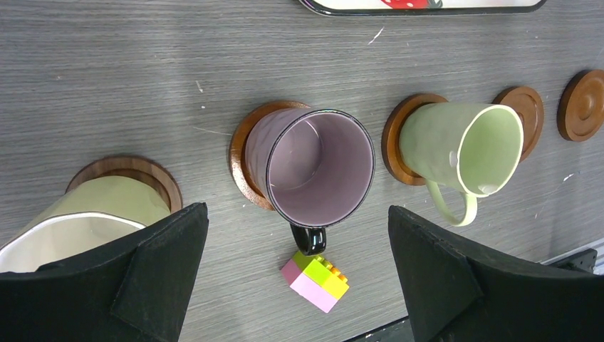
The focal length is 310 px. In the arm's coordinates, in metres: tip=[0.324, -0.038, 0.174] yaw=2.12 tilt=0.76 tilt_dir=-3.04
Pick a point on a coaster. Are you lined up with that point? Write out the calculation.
Coaster: pixel (240, 172)
Going straight down, the gripper lands at: (258, 178)
Offset right in the picture ≈ 0.003 m
Offset up in the picture ≈ -0.011 m
Picture right, in the arm's axes = (cos(yaw), sin(yaw)) = (cos(2.12), sin(2.12)) = (-0.522, 0.853)
Picture up, in the arm's axes = (-sin(yaw), cos(yaw)) = (-0.853, -0.522)
Move = offset right × picture right + offset up × picture up = 0.003 × (-0.522, 0.853) + (-0.011) × (-0.853, -0.522) = (0.008, 0.008) m
New position = tip + move = (0.324, -0.038) + (0.008, 0.008) = (0.332, -0.030) m
Distance to move = √(0.008² + 0.008²) = 0.011 m
Lined up (within 0.02 m)? 0.011 < 0.02, so yes
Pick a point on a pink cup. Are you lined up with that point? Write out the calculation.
Pink cup: pixel (309, 146)
Going straight down, the gripper lands at: (258, 178)
Offset right in the picture ≈ 0.071 m
Offset up in the picture ≈ 0.011 m
Picture right, in the arm's axes = (cos(yaw), sin(yaw)) = (cos(2.12), sin(2.12)) = (-0.522, 0.853)
Picture up, in the arm's axes = (-sin(yaw), cos(yaw)) = (-0.853, -0.522)
Move = offset right × picture right + offset up × picture up = 0.071 × (-0.522, 0.853) + 0.011 × (-0.853, -0.522) = (-0.046, 0.055) m
New position = tip + move = (0.324, -0.038) + (-0.046, 0.055) = (0.278, 0.017) m
Distance to move = √((-0.046)² + 0.055²) = 0.072 m
Lined up (within 0.02 m)? 0.072 ≥ 0.02, so no
